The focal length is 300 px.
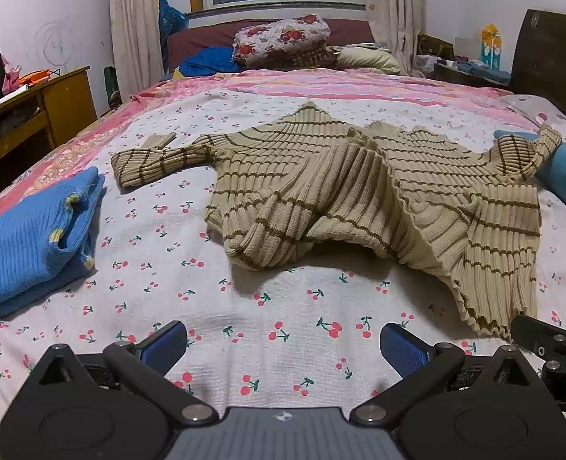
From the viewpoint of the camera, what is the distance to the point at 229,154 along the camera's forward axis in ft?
1.12

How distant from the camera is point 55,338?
177mm

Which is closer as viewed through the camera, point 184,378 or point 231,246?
point 184,378

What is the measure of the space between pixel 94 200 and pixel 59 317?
0.15 metres

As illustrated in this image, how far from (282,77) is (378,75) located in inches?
15.11

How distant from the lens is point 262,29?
4.946ft

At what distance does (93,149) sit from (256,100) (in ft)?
1.26

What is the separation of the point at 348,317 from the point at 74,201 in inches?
11.29

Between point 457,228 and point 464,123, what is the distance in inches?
21.88

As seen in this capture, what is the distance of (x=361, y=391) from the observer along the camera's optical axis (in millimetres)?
158

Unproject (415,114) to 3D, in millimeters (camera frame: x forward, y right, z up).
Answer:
(571, 288, 261)

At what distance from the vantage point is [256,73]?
1065 mm

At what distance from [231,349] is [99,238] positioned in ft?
0.65

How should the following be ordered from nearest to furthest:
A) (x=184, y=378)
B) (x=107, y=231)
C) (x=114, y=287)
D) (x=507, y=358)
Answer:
1. (x=507, y=358)
2. (x=184, y=378)
3. (x=114, y=287)
4. (x=107, y=231)

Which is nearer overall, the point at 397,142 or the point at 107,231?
the point at 107,231

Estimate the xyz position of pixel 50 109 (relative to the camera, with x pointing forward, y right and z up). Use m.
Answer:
(0.917, -1.008, 0.559)

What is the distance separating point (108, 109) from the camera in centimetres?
199.4

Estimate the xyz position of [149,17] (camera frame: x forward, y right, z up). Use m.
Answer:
(1.658, -1.004, 1.655)

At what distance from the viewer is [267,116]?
541 mm

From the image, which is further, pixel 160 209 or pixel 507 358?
pixel 160 209

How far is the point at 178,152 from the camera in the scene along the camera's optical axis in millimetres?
342

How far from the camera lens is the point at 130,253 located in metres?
0.26

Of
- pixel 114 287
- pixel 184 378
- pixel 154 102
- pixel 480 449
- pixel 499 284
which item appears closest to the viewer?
pixel 480 449
